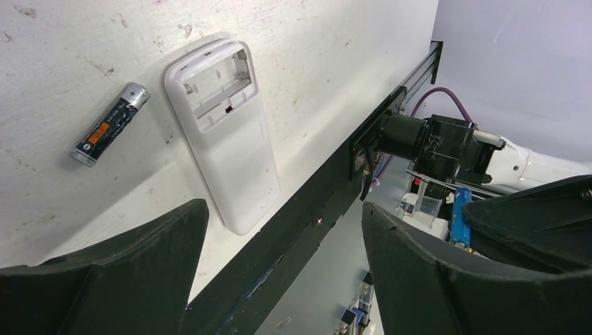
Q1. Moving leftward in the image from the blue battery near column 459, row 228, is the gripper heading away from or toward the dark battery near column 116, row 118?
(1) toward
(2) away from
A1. 1

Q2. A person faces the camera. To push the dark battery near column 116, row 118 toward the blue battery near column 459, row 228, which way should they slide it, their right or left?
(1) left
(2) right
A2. 1

